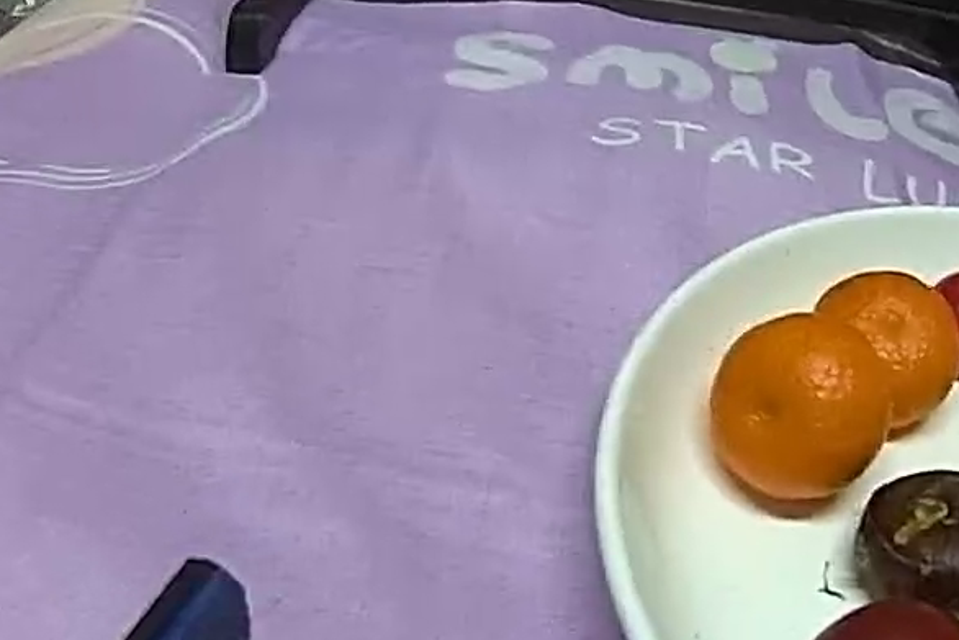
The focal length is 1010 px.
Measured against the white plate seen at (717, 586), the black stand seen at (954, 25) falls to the right in the image.
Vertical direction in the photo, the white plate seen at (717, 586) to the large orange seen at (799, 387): up.
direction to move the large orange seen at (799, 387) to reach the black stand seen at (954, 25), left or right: right
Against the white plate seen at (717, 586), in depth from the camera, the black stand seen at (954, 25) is farther.
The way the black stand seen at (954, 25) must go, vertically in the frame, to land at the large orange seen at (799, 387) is down.
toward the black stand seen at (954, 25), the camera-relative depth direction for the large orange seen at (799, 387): farther
